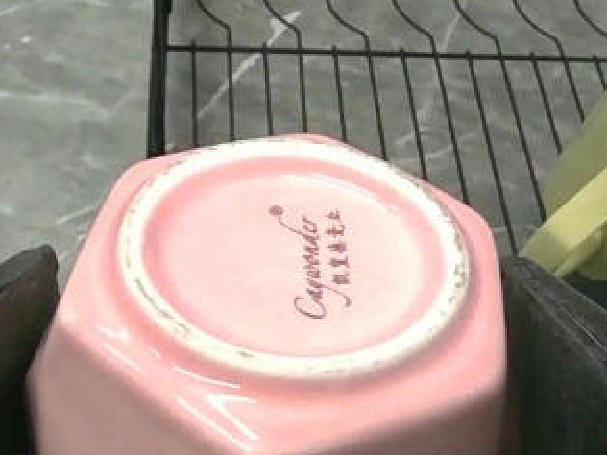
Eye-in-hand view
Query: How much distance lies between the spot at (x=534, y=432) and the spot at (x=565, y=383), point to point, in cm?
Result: 1.6 centimetres
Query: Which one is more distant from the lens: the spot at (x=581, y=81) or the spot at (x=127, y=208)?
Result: The spot at (x=581, y=81)
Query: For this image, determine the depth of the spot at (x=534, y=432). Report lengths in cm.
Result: 12.2 centimetres
